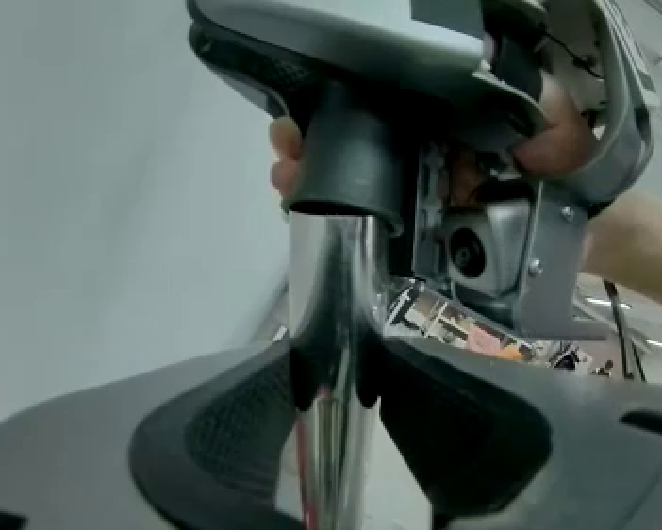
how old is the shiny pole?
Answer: i can't tell its age from the photo.
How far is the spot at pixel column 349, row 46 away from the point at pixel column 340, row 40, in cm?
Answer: 0.4 centimetres
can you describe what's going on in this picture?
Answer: a hand is holding a gray gripper device with a small camera on it, next to a shiny pole with a dark collar, and there's a pale wall and some clutter behind.
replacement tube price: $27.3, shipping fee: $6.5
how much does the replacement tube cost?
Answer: $27.3
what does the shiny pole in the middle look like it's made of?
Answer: polished metal, maybe chrome
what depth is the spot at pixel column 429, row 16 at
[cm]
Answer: 6.5 centimetres
